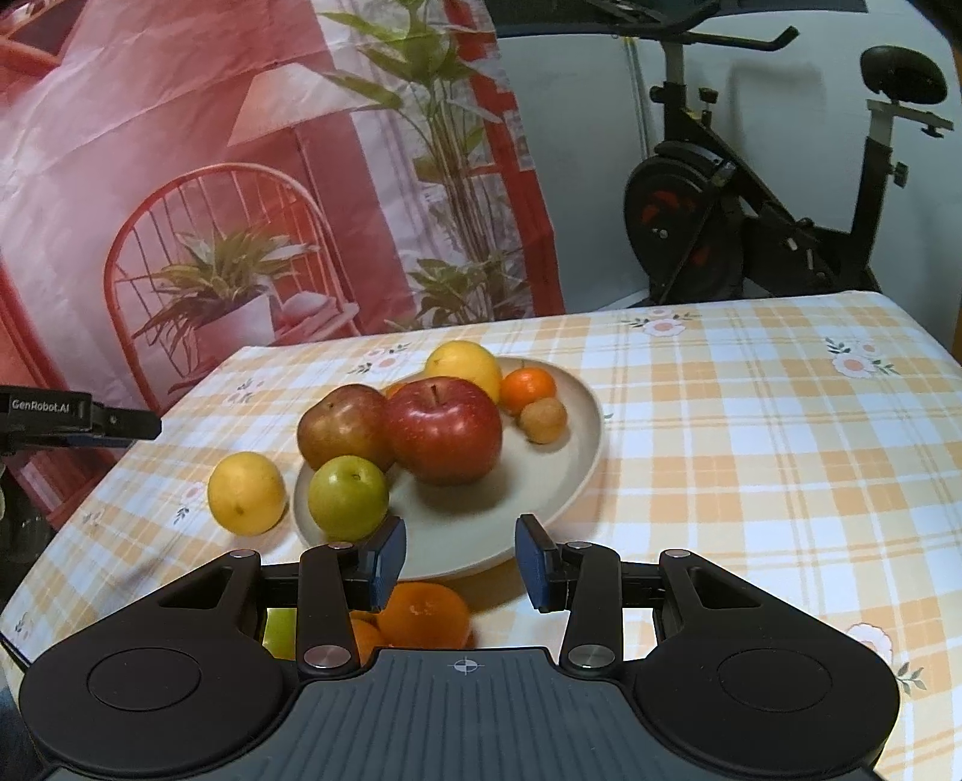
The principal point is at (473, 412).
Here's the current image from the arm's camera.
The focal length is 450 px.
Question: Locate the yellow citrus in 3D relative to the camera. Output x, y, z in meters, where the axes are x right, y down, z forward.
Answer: [0.003, -0.035, 0.284]

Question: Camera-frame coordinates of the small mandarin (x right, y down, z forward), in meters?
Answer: [0.043, -0.018, 0.281]

